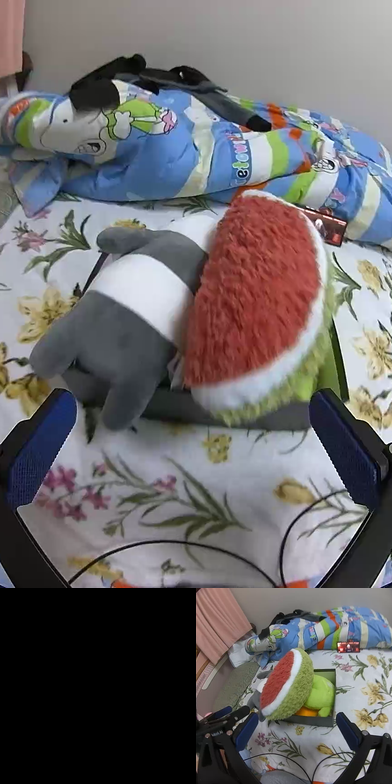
Comparing the watermelon-slice plush near x=285, y=684 with the small red card box near x=348, y=647, the object at greater depth is the small red card box.
The distance from the camera to the dark green box near x=327, y=721 is 25.7 cm.
Behind the surface at x=304, y=762, at a greater camera distance, sits the surface at x=314, y=617, by 44.6 cm.
The estimated depth of the lime green plush near x=321, y=693 from the camera is 28.5 cm.
In terms of distance to the camera, between the surface at x=364, y=706 and the surface at x=297, y=707 the larger belongs to the surface at x=364, y=706.
The camera is separated from the surface at x=321, y=692 by 28.6 cm.
The surface at x=317, y=720 lies at roughly 26.7 cm from the camera.
The 3D distance between the watermelon-slice plush near x=285, y=684 and the surface at x=304, y=762 comes to 29.7 cm.
